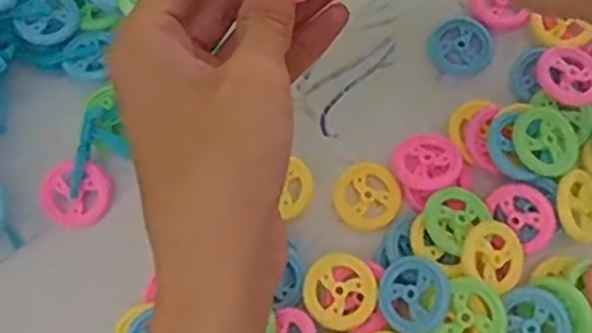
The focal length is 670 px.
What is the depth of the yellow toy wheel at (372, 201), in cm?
29.6
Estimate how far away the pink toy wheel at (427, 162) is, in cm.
29.5
